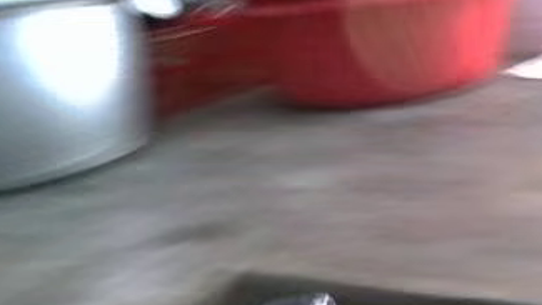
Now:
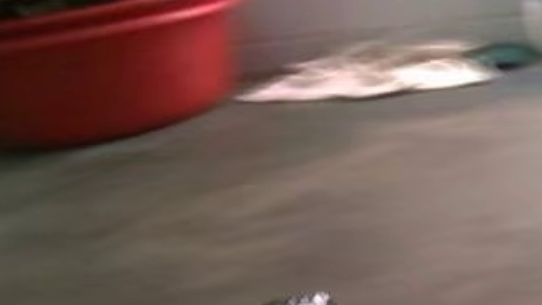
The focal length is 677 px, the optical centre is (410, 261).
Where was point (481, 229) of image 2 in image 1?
out of view
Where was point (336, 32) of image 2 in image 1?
out of view
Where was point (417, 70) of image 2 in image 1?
out of view
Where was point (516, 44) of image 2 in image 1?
out of view
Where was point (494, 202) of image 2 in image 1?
out of view
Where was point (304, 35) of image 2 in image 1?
out of view
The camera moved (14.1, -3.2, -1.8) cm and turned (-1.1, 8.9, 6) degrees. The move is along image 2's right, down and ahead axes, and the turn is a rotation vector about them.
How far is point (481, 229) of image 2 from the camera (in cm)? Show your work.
Match in image 1: out of view, so can't triangulate
Estimated depth ≈ 31.1 cm
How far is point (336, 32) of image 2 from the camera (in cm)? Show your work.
Match in image 1: out of view, so can't triangulate
Estimated depth ≈ 75.3 cm
